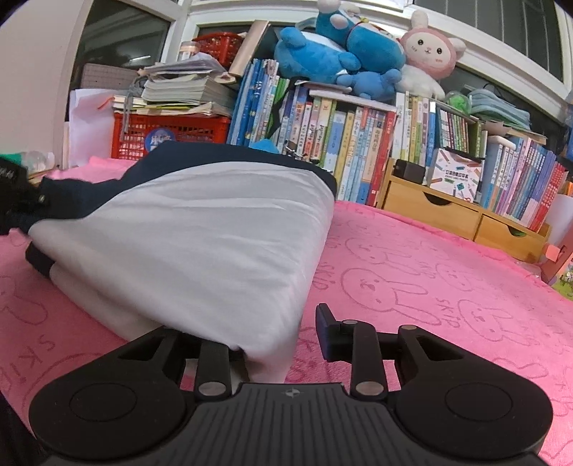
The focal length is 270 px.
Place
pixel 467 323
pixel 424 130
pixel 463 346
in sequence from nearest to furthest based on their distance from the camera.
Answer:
1. pixel 463 346
2. pixel 467 323
3. pixel 424 130

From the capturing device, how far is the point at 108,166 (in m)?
0.52

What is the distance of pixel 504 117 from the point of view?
471 mm

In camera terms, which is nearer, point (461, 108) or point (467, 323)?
point (467, 323)

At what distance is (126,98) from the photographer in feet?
1.71

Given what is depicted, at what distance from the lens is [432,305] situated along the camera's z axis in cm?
24.3

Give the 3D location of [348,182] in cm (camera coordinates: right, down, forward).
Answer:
(12.8, -15.0, 59.4)

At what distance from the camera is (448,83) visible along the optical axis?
544 millimetres

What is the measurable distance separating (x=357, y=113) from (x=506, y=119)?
1.386 ft

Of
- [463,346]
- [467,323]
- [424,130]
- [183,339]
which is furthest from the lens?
[424,130]

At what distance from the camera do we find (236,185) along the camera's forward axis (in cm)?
20.7

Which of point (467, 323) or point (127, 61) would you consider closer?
point (467, 323)

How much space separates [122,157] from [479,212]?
0.93 m

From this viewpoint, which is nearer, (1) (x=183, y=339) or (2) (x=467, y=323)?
(1) (x=183, y=339)

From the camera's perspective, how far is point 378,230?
0.45 meters

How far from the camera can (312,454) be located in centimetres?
3.8

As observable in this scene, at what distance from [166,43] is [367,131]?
0.74 metres

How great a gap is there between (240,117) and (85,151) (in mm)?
428

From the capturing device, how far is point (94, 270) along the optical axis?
0.346ft

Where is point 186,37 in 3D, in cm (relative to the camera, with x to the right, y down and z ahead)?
(-36.8, -73.2, 66.6)

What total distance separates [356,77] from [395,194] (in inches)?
11.23

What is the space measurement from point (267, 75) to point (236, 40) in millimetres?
151

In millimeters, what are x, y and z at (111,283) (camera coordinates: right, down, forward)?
(-84, 16, 103)
